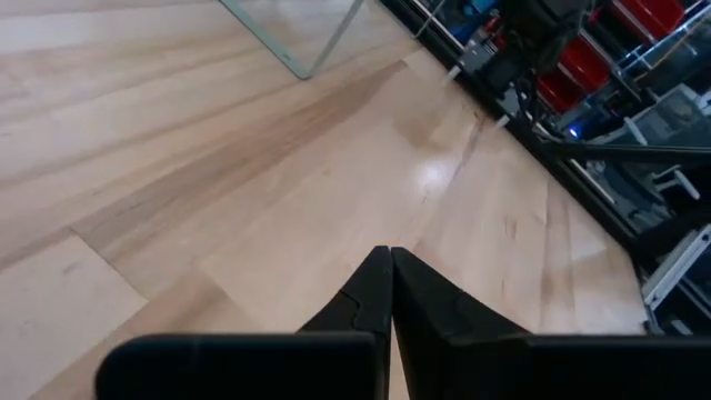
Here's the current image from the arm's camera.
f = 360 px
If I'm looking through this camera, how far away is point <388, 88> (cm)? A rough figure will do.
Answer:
approx. 40 centimeters
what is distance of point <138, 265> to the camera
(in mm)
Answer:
approx. 154 millimeters
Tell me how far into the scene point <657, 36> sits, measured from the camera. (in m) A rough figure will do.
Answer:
approx. 3.16 meters
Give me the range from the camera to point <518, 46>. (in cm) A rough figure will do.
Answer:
approx. 52 centimeters
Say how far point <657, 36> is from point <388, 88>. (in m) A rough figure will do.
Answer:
approx. 4.03 meters
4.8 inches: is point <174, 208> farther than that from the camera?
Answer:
yes
